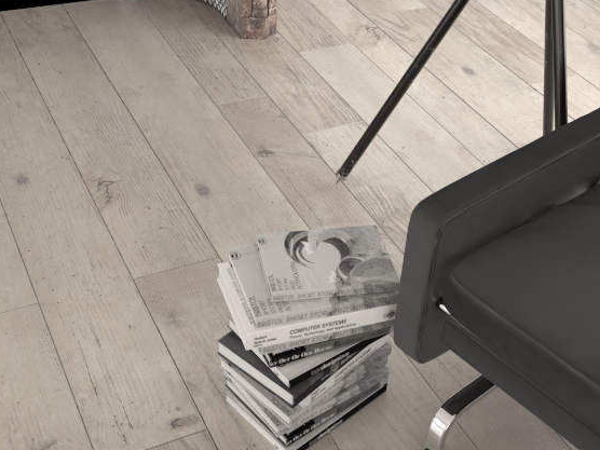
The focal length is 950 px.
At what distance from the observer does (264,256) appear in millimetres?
1814

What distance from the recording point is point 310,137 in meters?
2.81

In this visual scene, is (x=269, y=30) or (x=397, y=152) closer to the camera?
(x=397, y=152)

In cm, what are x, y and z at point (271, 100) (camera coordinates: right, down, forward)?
(-9, -39, 296)

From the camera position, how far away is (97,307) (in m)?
2.20

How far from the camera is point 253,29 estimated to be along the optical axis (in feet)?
10.7

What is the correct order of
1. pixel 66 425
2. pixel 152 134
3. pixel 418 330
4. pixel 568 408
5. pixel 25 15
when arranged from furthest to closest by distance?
pixel 25 15, pixel 152 134, pixel 66 425, pixel 418 330, pixel 568 408

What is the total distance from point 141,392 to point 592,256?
0.95 m

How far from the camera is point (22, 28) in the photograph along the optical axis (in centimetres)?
322

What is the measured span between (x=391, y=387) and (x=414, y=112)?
3.79 feet

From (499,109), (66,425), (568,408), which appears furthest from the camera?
(499,109)

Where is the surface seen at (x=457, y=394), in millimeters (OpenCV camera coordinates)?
(304, 326, 1876)

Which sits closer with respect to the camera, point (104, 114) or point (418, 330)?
point (418, 330)

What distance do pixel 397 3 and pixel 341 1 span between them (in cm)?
22

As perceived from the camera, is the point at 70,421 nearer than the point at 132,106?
Yes

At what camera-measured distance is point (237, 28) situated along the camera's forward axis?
3.29m

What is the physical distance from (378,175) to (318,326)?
988mm

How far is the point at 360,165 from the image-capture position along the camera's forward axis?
8.91ft

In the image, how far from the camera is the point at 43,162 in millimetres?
2620

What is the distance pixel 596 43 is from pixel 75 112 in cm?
190

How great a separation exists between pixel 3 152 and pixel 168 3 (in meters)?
1.07

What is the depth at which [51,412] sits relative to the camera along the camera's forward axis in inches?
77.0

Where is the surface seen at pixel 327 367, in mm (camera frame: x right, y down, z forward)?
(52, 266, 1829)
